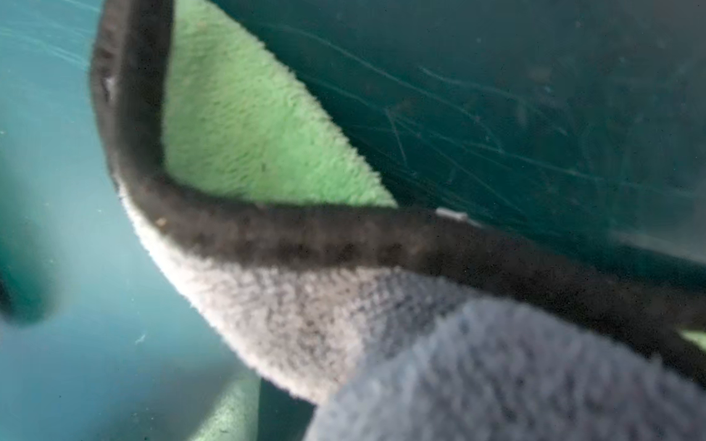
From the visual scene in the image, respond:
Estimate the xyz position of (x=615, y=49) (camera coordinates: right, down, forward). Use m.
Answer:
(0.052, -0.031, 0.074)

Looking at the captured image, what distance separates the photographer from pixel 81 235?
17.5cm

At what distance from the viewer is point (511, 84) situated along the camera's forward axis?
3.33 inches

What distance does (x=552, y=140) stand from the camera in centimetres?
8.6

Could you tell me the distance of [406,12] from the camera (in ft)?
0.290

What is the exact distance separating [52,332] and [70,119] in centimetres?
11.9

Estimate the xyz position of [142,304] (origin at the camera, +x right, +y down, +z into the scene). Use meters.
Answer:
(-0.080, 0.030, 0.177)

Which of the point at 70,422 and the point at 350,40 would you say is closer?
the point at 350,40

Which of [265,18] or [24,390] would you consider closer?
[265,18]

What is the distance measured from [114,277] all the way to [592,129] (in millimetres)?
175

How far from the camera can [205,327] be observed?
0.165m

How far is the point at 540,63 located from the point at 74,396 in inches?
10.55

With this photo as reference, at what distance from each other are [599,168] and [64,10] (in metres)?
0.149

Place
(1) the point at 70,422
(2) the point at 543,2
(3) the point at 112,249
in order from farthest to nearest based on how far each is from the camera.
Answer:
(1) the point at 70,422 → (3) the point at 112,249 → (2) the point at 543,2

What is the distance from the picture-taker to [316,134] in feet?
0.308

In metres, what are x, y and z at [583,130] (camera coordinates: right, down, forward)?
(0.049, -0.018, 0.082)

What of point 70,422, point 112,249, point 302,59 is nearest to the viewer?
point 302,59

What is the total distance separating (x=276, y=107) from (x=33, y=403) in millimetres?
265

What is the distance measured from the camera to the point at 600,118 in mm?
80

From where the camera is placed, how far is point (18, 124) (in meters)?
0.162

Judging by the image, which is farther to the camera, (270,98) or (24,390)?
(24,390)

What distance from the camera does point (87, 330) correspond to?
206 millimetres
